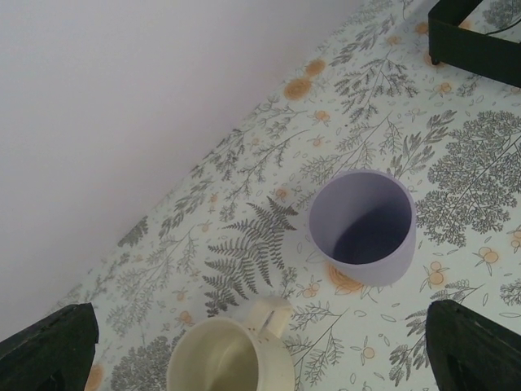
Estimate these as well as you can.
> Is the rack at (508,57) inside 0.5 m of the manipulator's finger tips?
yes
> What is the current distance between the fingertips and the lavender tumbler? Tell me briefly.
0.256 m in a straight line.
> The pale yellow mug — how far ahead of the fingertips along the approach axis? Tell me briefly.
Still 0.179 m.
> For alignment with the pale yellow mug, what lateral step should the arm take? Tell me briefly.
Close to 0.025 m left.
